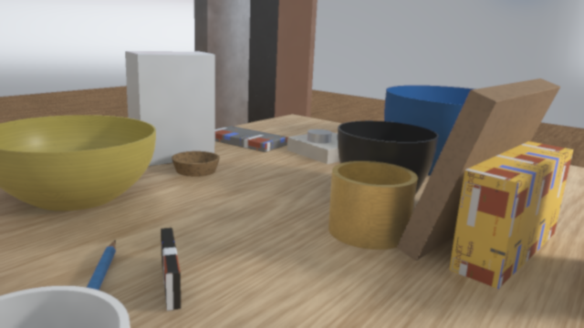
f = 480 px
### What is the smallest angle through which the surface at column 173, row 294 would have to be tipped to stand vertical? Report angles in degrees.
0°.

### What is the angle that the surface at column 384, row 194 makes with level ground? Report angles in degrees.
90°.

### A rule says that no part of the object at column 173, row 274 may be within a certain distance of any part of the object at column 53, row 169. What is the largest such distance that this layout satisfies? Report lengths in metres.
0.086m.

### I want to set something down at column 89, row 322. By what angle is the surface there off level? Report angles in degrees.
89°.

